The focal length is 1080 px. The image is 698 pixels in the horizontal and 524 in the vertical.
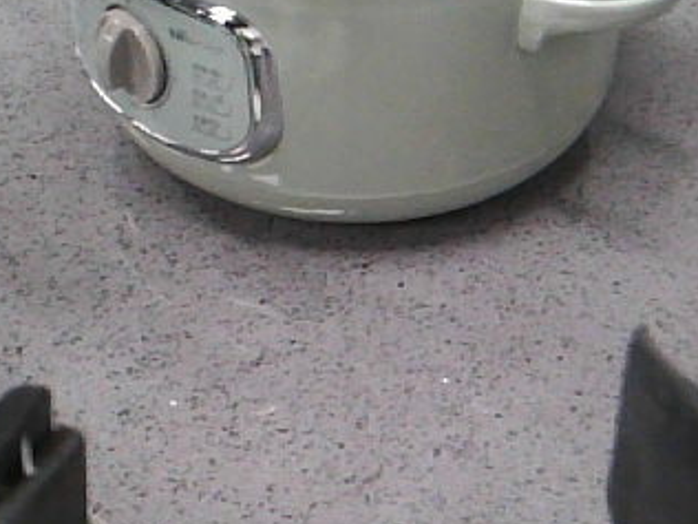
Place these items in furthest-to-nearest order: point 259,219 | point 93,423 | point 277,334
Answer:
point 259,219 → point 277,334 → point 93,423

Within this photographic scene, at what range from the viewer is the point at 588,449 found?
0.398m

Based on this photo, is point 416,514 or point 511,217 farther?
point 511,217

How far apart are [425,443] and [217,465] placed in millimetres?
74

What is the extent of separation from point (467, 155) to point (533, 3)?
7.1cm

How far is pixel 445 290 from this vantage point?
0.450 meters

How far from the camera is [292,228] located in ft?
1.550

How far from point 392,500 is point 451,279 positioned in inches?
4.19

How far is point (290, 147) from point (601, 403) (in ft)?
0.492

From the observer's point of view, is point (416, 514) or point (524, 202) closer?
point (416, 514)

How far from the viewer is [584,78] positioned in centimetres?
44.4

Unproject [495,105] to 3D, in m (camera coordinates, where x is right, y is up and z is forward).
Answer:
(0.057, 0.061, 0.417)

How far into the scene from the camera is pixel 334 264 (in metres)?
0.458

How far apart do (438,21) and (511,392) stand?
0.141 meters

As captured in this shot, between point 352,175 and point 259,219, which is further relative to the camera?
point 259,219

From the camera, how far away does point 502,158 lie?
1.445ft

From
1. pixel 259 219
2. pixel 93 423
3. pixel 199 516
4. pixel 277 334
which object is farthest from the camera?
pixel 259 219

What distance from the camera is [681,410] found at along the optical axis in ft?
0.335

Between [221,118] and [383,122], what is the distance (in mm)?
61

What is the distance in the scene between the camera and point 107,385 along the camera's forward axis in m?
0.413

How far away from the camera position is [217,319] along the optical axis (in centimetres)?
43.6

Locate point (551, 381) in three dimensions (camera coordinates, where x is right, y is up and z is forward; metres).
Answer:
(0.076, -0.044, 0.419)

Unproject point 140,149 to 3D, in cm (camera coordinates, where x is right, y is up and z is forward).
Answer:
(-9.9, 5.3, 50.9)
